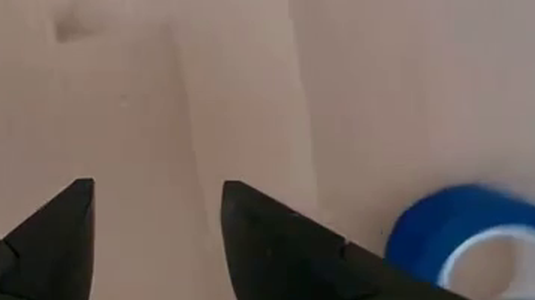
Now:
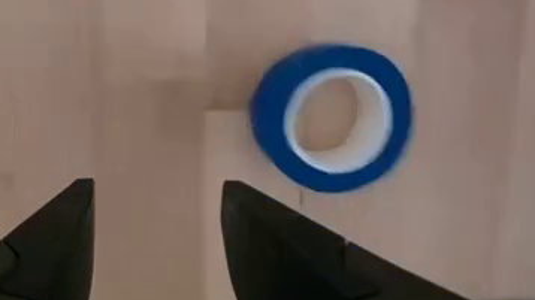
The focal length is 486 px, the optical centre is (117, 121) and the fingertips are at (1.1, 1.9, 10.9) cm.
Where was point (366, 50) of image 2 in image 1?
[526, 198]
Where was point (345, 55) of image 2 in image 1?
[501, 208]
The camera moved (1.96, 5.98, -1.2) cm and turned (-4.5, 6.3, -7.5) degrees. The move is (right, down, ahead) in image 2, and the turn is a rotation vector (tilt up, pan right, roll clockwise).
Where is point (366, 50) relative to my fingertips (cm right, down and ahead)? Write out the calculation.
In image 1: (526, 198)
Lens distortion: small
With the camera's turn undone = (526, 198) rotated by (4.5, -6.3, 7.5) degrees = (428, 199)
Shift in y = 199 − 50 = 149 px
Pixels from centre = 199 − 121 = 78 px
Depth = (focal length × move down − pixels from centre × move ahead) / shift = (486 × 5.98 − 78 × (-1.2)) / 149 = (2906.28 − (-93.6)) / 149 = 2999.88 / 149 = 20.1 cm
Right of the camera = (x − centre x) × depth / focal length = (366 − 117) × 20.1 / 486 = 10.3 cm
Down from the camera = (y − centre y) × depth / focal length = (50 − 121) × 20.1 / 486 = -2.9 cm
Offset = (right, down, depth) − fingertips = (10.3, -2.9, 20.1) − (1.1, 1.9, 10.9) = (9.2, -4.8, 9.2) cm
Is that point where the fingertips would close? no
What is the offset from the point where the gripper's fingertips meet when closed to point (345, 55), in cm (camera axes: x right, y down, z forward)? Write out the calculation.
In image 1: (501, 208)
Lens distortion: small
With the camera's turn undone = (501, 208) rotated by (4.5, -6.3, 7.5) degrees = (406, 206)
Shift in y = 206 − 55 = 151 px
Pixels from centre = 206 − 121 = 85 px
Depth = (focal length × move down − pixels from centre × move ahead) / shift = (486 × 5.98 − 85 × (-1.2)) / 151 = (2906.28 − (-102)) / 151 = 3008.28 / 151 = 19.9 cm
Right of the camera = (x − centre x) × depth / focal length = (345 − 117) × 19.9 / 486 = 9.3 cm
Down from the camera = (y − centre y) × depth / focal length = (55 − 121) × 19.9 / 486 = -2.7 cm
Offset = (right, down, depth) − fingertips = (9.3, -2.7, 19.9) − (1.1, 1.9, 10.9) = (8.2, -4.6, 9.0) cm
Is that point where the fingertips would close? no
